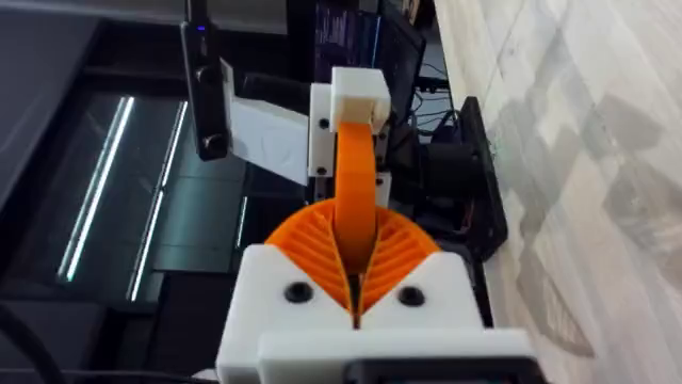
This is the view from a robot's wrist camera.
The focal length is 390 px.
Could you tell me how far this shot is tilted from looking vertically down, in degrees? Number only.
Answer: 88
